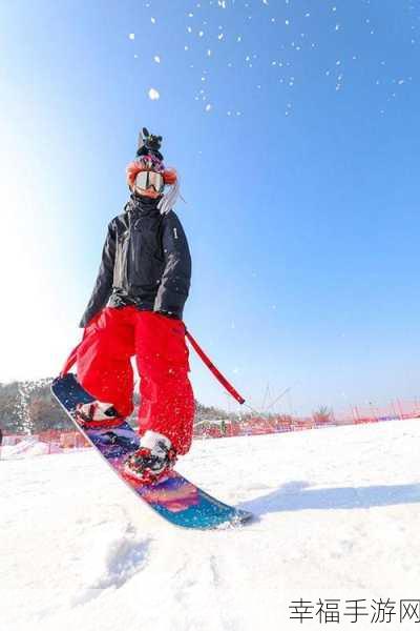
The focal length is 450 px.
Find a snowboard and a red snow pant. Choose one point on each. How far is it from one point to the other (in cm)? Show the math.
Snowboard: at (159, 492), depth: about 185.4 cm
Red snow pant: at (151, 368), depth: about 207.2 cm
Gap in the image plane: about 49.2 cm
Depth gap = 207.2 - 185.4 = 21.8 cm
Total distance = sqrt(gap in the image plane^2 + depth gap^2) = sqrt(49.2^2 + 21.8^2) = 53.8 cm
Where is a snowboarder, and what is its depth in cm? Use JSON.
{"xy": [143, 320], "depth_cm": 224.5}
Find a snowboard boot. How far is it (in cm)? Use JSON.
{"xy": [151, 459], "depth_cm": 189.8}
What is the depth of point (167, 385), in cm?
202.7
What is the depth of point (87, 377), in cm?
228.8
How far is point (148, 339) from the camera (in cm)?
214.7
